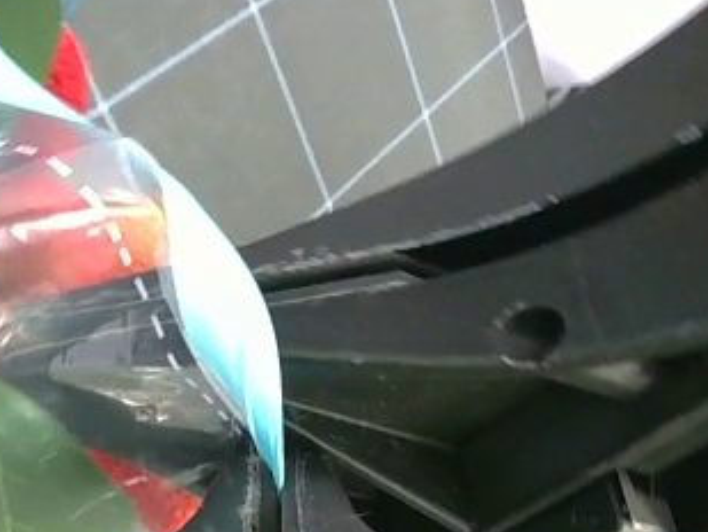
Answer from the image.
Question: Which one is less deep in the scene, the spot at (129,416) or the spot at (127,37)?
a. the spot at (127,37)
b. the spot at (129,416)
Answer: b

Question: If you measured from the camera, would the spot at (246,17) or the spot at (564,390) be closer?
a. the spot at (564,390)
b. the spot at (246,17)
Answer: a

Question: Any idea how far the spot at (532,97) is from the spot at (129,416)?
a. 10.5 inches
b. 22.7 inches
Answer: b

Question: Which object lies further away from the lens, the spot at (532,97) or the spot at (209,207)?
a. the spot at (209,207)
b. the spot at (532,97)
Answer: b

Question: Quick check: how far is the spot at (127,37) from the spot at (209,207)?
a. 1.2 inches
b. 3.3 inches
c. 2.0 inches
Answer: b

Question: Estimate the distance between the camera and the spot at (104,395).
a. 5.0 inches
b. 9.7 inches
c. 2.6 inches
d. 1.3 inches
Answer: a

